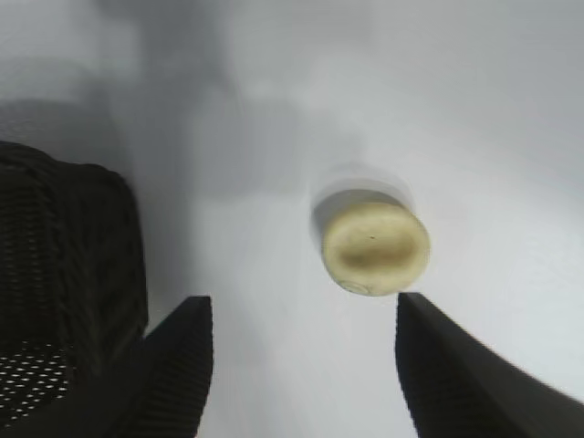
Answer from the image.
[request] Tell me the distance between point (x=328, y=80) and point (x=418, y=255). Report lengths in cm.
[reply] Looks like 11.5 cm.
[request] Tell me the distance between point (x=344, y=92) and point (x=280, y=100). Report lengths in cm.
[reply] Looks like 3.9 cm.
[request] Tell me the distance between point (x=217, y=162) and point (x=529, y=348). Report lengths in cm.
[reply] Looks like 22.1 cm.
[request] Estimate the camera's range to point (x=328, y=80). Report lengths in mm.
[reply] Its depth is about 281 mm.
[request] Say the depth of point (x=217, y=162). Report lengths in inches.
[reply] The depth is 11.7 in.
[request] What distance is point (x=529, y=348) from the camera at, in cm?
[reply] About 28.2 cm.
